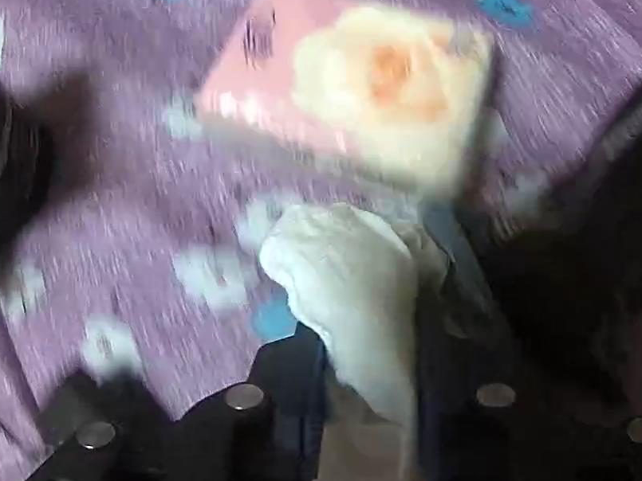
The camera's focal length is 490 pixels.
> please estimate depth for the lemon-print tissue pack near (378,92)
around 129 millimetres
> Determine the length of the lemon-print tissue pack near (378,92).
around 76 millimetres
